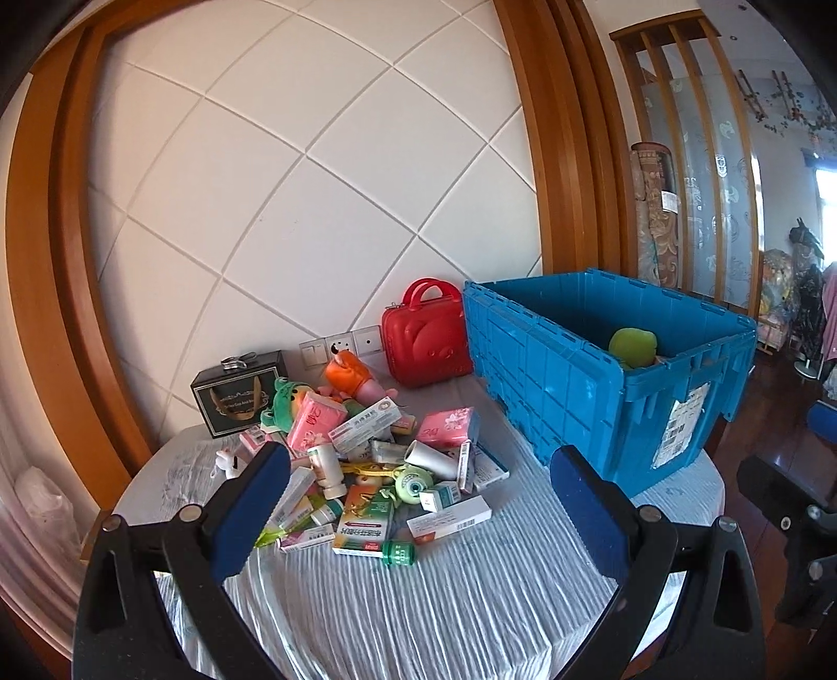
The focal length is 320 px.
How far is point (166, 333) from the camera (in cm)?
74.5
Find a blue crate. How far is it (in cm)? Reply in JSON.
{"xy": [539, 336], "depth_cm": 43.2}
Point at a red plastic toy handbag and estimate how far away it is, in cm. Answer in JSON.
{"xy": [425, 338], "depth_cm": 85.2}
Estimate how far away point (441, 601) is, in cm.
34.4
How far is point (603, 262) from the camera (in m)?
1.003
